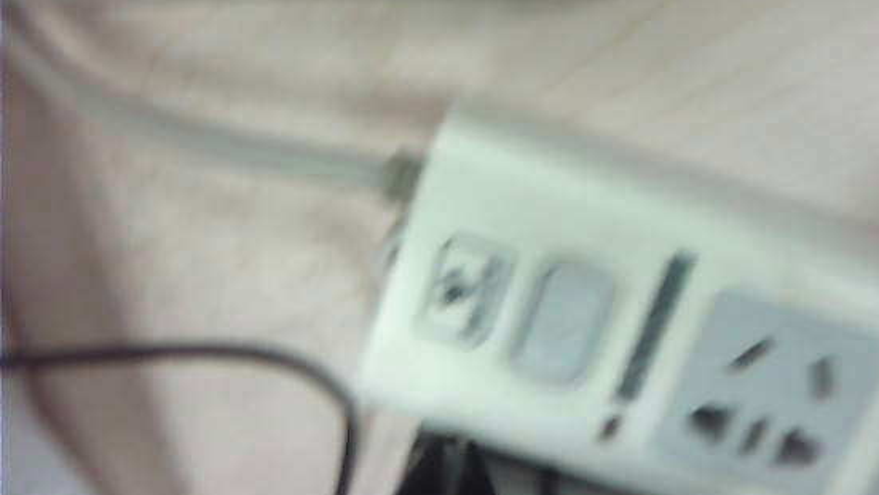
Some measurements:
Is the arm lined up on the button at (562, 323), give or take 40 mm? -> yes
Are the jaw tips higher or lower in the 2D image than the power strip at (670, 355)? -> The jaw tips are lower in the 2D image.
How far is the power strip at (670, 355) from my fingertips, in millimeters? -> roughly 50 mm
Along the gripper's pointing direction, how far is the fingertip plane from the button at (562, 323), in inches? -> Still 1.3 in.
